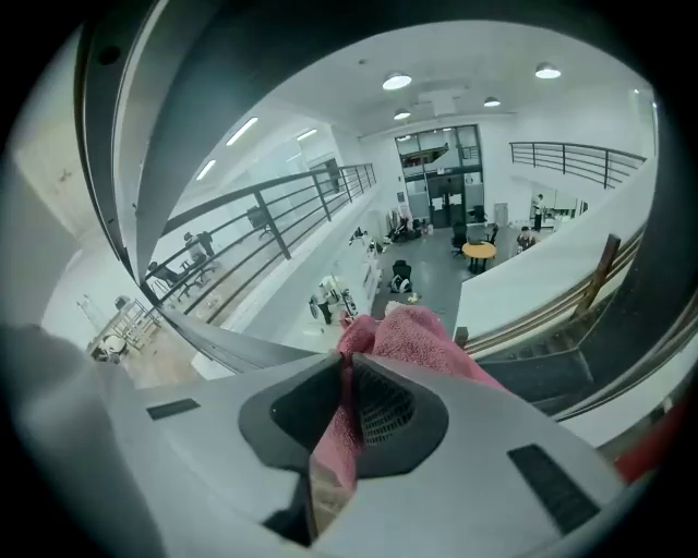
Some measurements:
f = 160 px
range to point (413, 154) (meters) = 6.04
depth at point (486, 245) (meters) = 4.22
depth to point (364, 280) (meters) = 4.21
